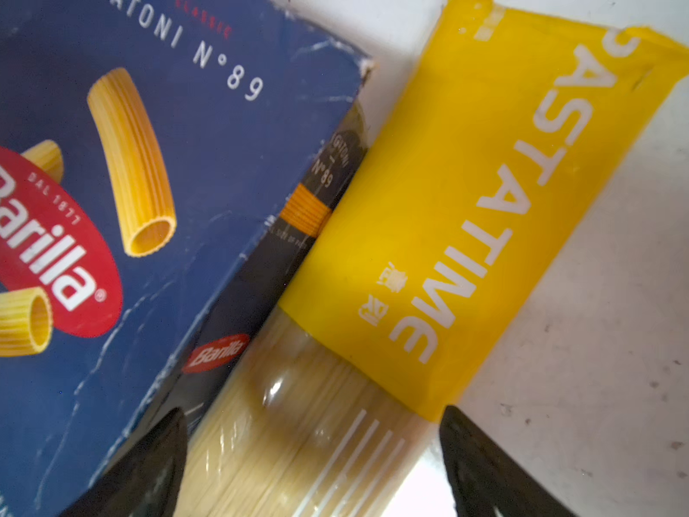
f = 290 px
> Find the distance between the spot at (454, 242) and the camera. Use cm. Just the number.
10.7
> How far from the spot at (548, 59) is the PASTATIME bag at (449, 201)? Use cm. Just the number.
5.6
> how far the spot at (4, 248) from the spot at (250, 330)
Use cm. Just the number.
8.8
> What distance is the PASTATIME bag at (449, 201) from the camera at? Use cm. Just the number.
10.7
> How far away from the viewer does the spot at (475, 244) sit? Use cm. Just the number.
10.7
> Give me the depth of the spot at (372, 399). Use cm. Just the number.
11.0
